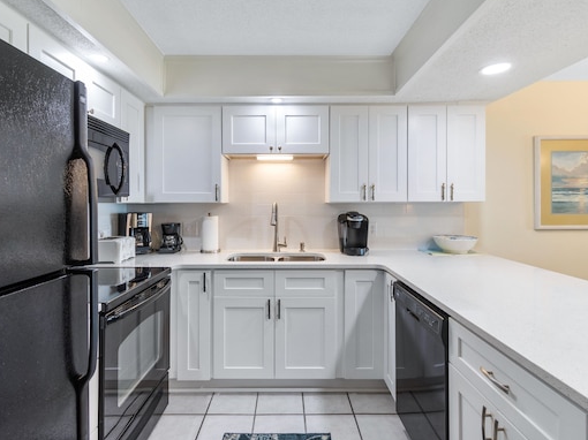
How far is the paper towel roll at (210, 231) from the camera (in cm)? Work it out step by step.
Edges: (210, 214), (210, 253)
Real span ≈ 33.2 cm
Span in the image = 253 - 214 = 39 px
Focal length ≈ 330 px
Depth = focal length · real span / span in the image = 330 · 33.2 / 39 = 280.9 cm
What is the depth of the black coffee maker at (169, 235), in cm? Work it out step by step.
Edges: (170, 222), (170, 252)
Real span ≈ 25.4 cm
Span in the image = 252 - 222 = 30 px
Depth = focal length · real span / span in the image = 330 · 25.4 / 30 = 279.4 cm
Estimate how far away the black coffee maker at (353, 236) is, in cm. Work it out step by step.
Edges: (353, 211), (353, 255)
Real span ≈ 36.3 cm
Span in the image = 255 - 211 = 44 px
Depth = focal length · real span / span in the image = 330 · 36.3 / 44 = 272.2 cm
